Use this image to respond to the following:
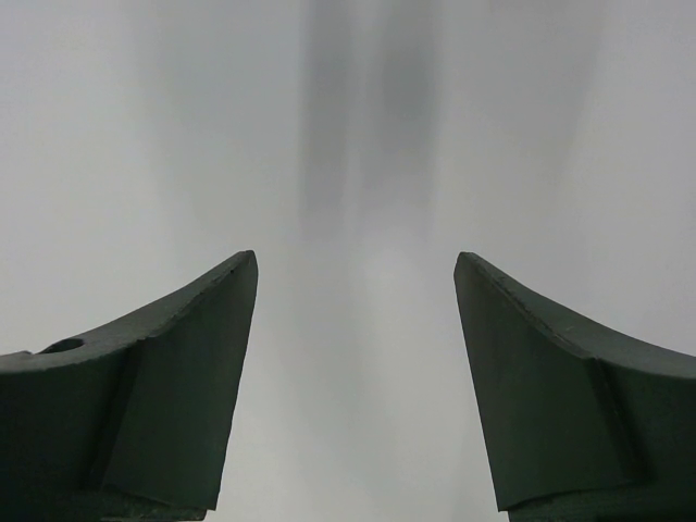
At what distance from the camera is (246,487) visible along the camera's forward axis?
0.293m

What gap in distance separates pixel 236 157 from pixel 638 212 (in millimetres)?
213

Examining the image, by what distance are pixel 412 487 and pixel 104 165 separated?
0.274 metres

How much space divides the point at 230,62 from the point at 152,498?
0.200 m

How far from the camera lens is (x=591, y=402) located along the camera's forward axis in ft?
0.213

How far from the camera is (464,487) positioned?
27.7cm

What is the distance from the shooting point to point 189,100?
0.221 metres

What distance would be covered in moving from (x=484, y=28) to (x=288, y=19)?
0.094 m

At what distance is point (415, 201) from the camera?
0.741 feet

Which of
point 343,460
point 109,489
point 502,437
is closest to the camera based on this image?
point 109,489

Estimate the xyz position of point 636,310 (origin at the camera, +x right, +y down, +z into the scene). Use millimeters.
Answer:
(157, 26, 233)

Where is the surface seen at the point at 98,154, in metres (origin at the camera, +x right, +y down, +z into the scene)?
(-0.141, -0.060, 0.233)

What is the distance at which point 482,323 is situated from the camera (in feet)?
0.388

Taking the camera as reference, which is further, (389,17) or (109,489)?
(389,17)

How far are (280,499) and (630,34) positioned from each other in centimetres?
33.9

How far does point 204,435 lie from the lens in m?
0.104

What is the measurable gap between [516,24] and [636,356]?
0.186 metres

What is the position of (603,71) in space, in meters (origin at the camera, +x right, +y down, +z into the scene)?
(0.119, -0.092, 0.201)

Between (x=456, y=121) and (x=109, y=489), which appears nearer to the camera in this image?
(x=109, y=489)

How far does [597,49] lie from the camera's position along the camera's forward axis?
19.8cm

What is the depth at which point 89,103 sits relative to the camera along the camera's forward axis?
0.226 meters

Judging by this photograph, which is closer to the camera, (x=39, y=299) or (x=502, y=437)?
(x=502, y=437)

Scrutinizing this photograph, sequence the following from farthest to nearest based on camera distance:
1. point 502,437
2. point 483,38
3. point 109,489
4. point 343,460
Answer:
point 343,460 > point 483,38 > point 502,437 > point 109,489
